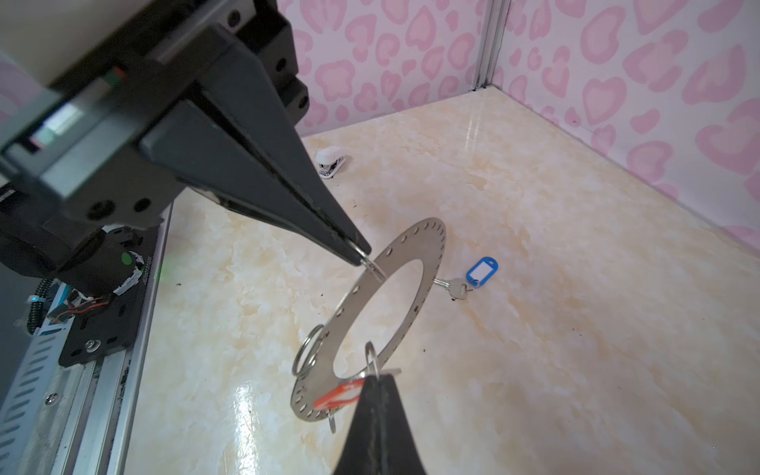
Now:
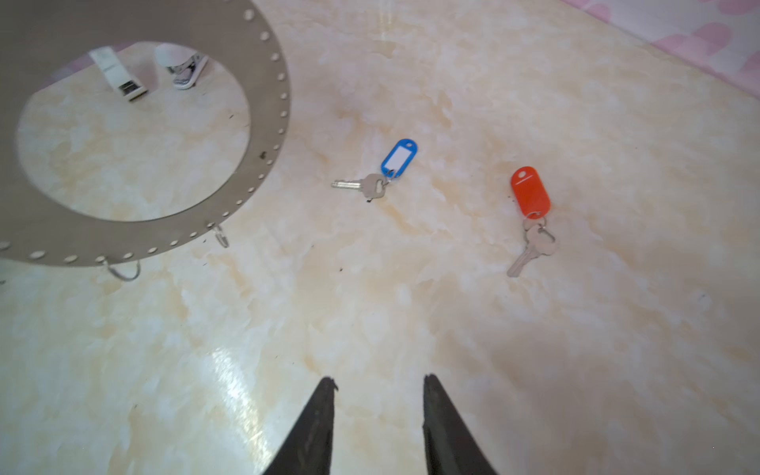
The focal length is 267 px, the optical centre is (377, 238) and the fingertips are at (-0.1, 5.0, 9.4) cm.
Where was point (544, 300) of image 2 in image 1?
[605, 435]
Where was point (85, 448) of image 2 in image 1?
[208, 433]
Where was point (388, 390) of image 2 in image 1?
[453, 471]
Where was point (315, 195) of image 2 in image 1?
[409, 282]
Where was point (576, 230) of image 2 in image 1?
[641, 380]
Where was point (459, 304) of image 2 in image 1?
[524, 414]
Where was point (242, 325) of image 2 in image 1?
[339, 372]
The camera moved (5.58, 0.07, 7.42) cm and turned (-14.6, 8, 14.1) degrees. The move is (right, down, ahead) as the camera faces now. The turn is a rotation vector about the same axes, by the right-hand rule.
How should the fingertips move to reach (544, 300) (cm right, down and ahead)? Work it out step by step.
In image 1: (605, 435)
Lens distortion: small, but non-square pixels can throw off triangulation
Depth ≈ 20.4 cm
Right of the camera ≈ 12.8 cm
Down from the camera ≈ 4.5 cm
Offset = (right, down, depth) - fingertips = (12.8, 4.5, 20.4) - (-0.1, 5.0, 9.4) = (12.9, -0.5, 11.0) cm
Between the fingers? no
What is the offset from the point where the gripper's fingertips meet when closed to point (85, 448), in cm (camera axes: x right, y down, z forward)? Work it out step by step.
In image 1: (208, 433)
Lens distortion: small
With the camera's turn undone = (208, 433) rotated by (14.6, -8, -14.1) degrees = (226, 390)
Parallax in x = 226 - 85 = 141 px
Pixels from centre = 226 - 377 = -151 px
Depth = (focal length · move right - pixels from centre · move ahead) / parallax = (267 · 5.58 - (-151) · 7.42) / 141 = (1489.86 - (-1120.42)) / 141 = 2610.28 / 141 = 18.5 cm
Right of the camera ≈ -20.4 cm
Down from the camera ≈ 13.7 cm
Offset = (right, down, depth) - fingertips = (-20.4, 13.7, 18.5) - (-0.1, 5.0, 9.4) = (-20.3, 8.7, 9.1) cm
Between the fingers? no
